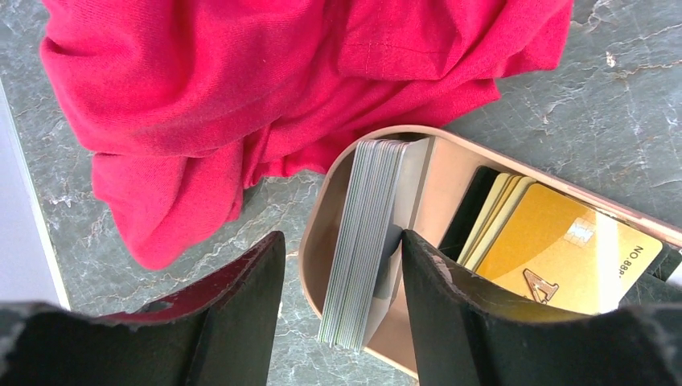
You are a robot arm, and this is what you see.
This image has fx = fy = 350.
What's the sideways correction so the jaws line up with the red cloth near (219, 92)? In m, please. 0.038 metres left or so.
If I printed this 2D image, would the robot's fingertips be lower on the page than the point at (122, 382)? No.
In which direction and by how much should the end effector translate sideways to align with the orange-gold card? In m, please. It's 0.095 metres right.
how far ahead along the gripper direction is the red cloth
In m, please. 0.014 metres along the approach axis.
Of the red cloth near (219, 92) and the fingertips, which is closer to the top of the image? The red cloth near (219, 92) is nearer the top of the image than the fingertips.
